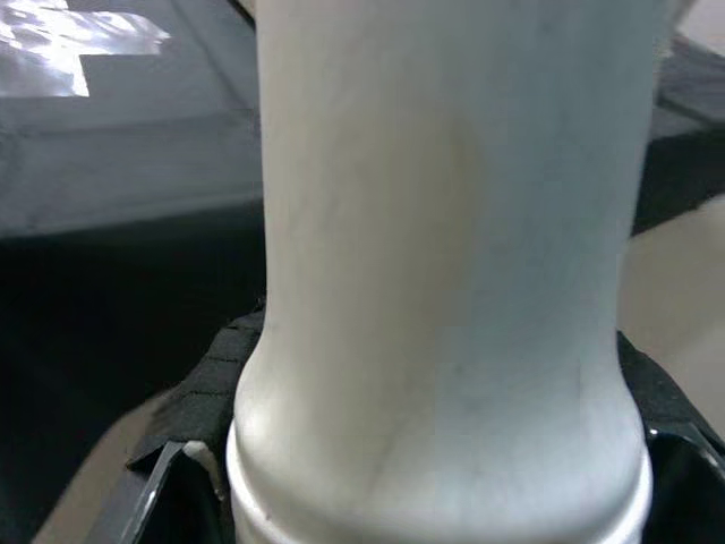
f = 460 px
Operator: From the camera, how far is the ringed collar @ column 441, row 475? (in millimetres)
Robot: About 53 mm
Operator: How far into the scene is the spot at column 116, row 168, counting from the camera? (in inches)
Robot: About 7.8 in
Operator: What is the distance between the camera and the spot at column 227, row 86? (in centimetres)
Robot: About 26.1 cm
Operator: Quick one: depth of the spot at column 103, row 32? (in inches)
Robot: About 10.5 in
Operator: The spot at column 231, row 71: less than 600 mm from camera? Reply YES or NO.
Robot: YES
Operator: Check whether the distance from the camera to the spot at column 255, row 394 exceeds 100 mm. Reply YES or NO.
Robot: NO
